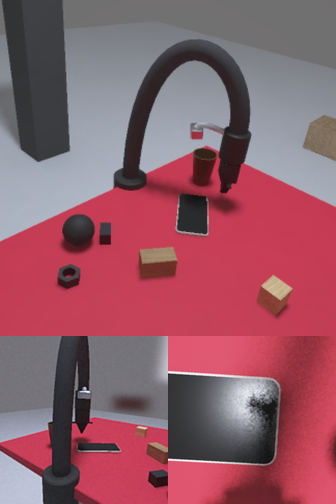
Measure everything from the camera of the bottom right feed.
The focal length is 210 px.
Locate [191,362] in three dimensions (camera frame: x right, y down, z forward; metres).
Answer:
(-0.052, -0.049, 0.182)

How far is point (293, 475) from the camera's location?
18.7 centimetres

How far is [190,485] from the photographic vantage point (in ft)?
0.624

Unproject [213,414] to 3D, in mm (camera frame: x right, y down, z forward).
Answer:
(-32, -5, 176)

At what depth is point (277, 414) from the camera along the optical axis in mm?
175

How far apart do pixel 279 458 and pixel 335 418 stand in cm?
6.1

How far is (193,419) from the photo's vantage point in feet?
0.581

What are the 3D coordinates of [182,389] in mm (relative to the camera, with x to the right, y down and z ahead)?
(-57, -26, 175)

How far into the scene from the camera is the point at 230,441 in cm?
17.8

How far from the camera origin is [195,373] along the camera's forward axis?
0.575 ft

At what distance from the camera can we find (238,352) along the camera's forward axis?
180mm

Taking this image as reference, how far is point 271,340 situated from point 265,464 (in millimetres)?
107

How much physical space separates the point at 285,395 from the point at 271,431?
0.114ft

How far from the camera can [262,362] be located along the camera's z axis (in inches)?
7.07

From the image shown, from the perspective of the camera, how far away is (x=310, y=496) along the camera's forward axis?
188 mm
